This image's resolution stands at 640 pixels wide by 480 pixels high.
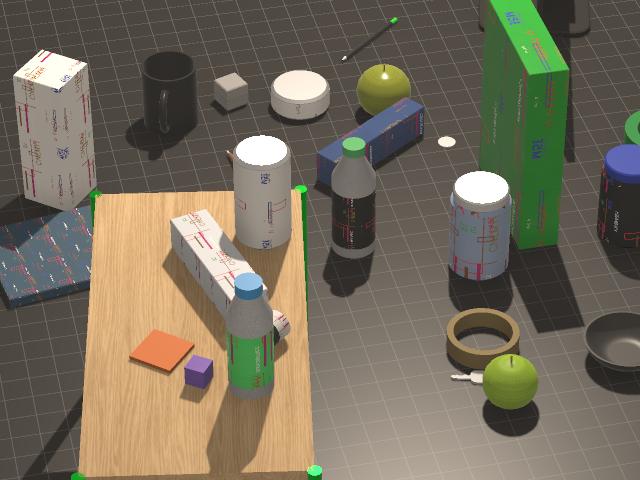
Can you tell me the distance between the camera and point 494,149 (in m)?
3.294

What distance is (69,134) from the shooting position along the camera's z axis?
3.246 metres

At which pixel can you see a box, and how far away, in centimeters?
[376,136], 336.9 centimeters

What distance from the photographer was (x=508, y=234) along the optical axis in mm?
3166

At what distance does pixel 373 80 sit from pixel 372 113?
51 mm

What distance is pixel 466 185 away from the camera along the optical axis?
314.0cm

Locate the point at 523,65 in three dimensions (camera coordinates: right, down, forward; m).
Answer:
(0.261, -0.224, 3.087)

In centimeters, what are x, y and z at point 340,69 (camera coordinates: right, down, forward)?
(3.1, -25.4, 358.6)

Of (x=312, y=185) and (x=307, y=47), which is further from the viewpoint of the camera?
(x=307, y=47)

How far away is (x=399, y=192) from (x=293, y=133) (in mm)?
206

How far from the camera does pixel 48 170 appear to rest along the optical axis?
3.283 m

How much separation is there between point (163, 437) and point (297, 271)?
314 millimetres

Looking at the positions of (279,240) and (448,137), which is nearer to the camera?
(279,240)

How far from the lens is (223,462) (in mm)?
2518

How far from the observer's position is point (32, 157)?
3283 millimetres

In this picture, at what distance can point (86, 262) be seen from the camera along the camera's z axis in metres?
3.202

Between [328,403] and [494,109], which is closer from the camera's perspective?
[328,403]

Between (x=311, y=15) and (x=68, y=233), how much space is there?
0.652 meters
